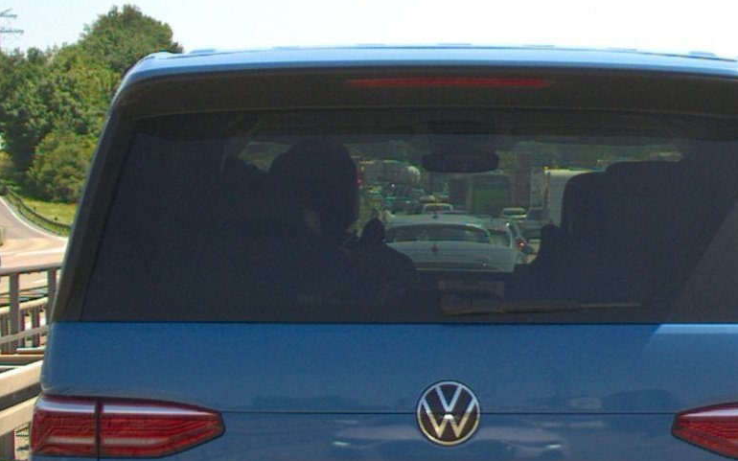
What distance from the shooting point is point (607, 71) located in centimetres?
702

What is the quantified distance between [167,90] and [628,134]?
96cm

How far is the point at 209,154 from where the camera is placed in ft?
22.7

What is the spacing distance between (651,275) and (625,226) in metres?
0.14

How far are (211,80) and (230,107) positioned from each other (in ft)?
0.23

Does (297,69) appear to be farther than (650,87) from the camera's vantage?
Yes

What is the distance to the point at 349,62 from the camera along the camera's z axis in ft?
23.9

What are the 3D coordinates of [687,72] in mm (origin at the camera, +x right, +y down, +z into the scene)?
(716, -354, 7352)

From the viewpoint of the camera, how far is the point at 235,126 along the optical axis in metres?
6.82

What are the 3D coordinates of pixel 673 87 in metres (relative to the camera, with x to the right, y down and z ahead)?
(0.62, -0.29, 6.72)

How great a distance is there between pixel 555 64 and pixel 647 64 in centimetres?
21

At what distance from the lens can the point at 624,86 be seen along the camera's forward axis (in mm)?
6671

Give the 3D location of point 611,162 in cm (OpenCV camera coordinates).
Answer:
(50, -14, 677)

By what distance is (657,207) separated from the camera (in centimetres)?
683

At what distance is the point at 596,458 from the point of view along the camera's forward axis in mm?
6662

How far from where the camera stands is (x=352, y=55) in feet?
23.2

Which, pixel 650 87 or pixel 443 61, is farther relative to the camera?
pixel 443 61

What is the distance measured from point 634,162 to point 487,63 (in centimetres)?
69

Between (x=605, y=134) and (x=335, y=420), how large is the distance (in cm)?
82

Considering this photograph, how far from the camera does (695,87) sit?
6.67 metres
